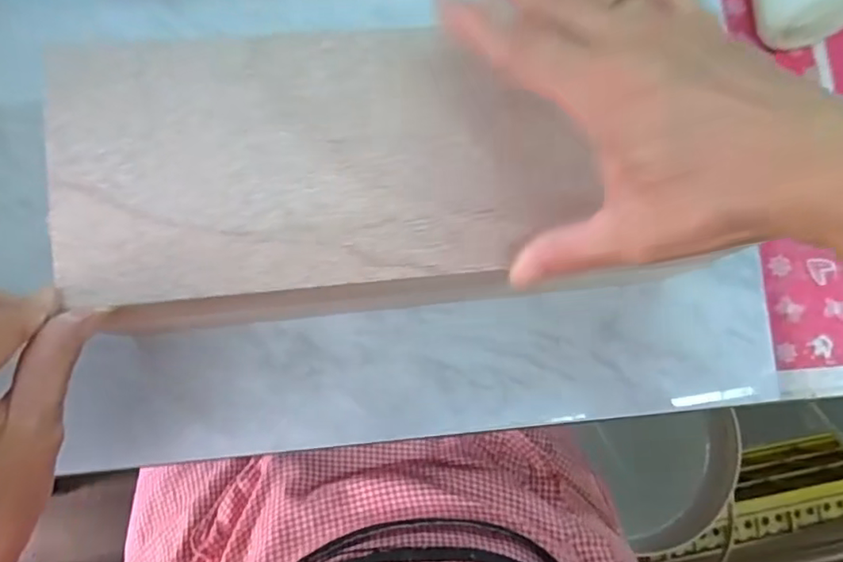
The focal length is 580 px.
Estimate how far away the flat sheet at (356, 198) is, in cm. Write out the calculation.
Edge pixels: (48, 203), (598, 171)
Actual span: about 26.5 cm
Span in pixels = sqrt((598 - 48)^2 + (203 - 171)^2) = 551 px
Distance = focal length * actual span / span in pixels = 580 * 26.5 / 551 = 27.9 cm
